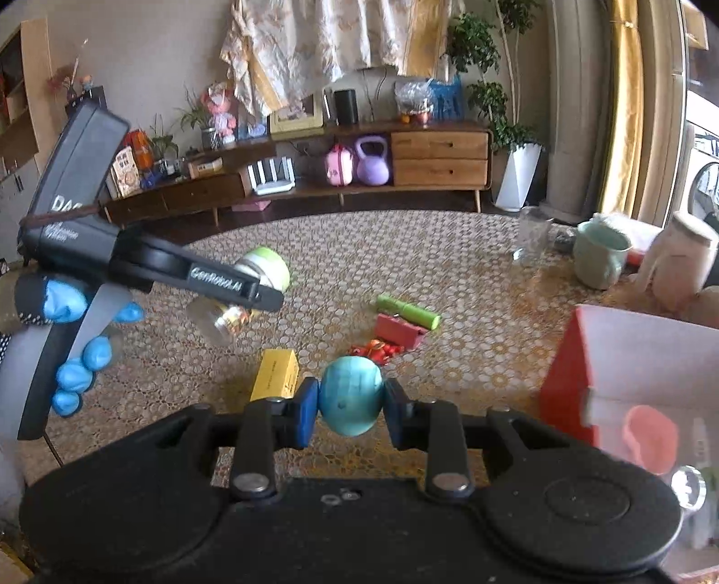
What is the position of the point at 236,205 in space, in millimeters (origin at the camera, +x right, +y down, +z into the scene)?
(-786, -562, 2024)

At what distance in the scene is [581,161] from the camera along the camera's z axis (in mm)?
1384

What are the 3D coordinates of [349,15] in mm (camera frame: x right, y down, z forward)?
(-44, -1470, 1346)

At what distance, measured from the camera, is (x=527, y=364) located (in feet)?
1.059

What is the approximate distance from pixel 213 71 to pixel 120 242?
213.9 cm

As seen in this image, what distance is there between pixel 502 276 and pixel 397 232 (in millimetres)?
208

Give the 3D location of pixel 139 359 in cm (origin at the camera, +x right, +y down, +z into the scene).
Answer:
(-29.3, 8.8, 37.8)

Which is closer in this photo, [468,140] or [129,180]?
[468,140]

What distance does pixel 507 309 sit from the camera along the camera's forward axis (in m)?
0.398

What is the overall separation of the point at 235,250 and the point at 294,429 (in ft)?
1.820

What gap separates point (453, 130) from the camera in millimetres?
1503

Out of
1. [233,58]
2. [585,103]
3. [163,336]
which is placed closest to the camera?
[163,336]

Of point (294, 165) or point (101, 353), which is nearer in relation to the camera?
point (101, 353)

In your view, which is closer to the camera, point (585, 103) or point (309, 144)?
point (585, 103)

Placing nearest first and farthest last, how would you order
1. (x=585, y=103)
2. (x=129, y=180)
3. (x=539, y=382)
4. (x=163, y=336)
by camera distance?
(x=539, y=382)
(x=163, y=336)
(x=585, y=103)
(x=129, y=180)

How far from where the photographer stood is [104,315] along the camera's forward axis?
6.04 inches

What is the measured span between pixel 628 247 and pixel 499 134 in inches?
53.30

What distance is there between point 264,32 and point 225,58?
0.266 m

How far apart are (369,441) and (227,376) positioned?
0.176 metres

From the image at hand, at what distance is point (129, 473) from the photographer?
49 mm

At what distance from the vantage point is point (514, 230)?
0.565m

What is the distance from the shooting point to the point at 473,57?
4.425 ft

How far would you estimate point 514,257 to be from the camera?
490 millimetres
